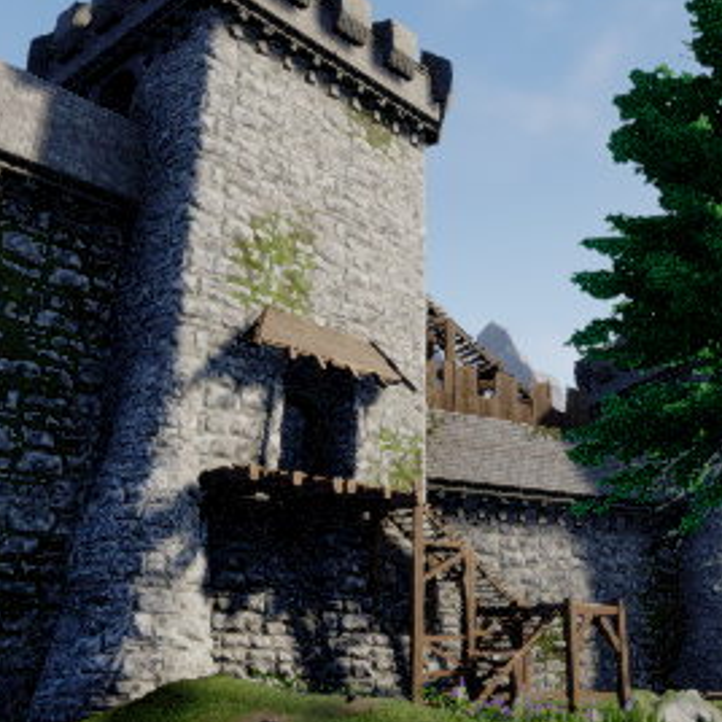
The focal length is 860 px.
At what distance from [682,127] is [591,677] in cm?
2926

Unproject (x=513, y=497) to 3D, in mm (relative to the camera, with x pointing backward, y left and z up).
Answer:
(-33266, -6079, -5185)

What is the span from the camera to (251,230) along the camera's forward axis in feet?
83.5

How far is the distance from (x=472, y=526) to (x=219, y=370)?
43.6 feet

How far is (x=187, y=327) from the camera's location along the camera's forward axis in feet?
76.4

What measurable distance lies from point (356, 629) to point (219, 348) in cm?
873

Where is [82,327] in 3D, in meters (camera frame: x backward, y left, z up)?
(-24.59, 7.39, 1.01)

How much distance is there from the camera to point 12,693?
21.7 meters

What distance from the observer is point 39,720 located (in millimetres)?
20029

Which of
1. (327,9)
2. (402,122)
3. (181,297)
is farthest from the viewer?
(402,122)

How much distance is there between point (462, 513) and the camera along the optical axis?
32205 mm

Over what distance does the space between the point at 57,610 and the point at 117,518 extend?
3.30 meters

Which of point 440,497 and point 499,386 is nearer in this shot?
point 440,497

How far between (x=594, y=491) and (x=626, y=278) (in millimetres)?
26849

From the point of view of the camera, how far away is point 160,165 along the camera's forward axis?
84.2 feet

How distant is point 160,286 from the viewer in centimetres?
2393

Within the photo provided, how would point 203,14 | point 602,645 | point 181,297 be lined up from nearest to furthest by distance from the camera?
point 181,297 < point 203,14 < point 602,645

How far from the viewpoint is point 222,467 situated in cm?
2185

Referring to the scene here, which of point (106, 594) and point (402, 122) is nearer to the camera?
point (106, 594)

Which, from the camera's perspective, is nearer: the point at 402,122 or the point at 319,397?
the point at 319,397

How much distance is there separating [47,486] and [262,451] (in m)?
5.35

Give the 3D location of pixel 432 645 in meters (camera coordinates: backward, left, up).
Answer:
(-26.76, -2.36, -8.58)

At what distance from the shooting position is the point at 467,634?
84.3ft
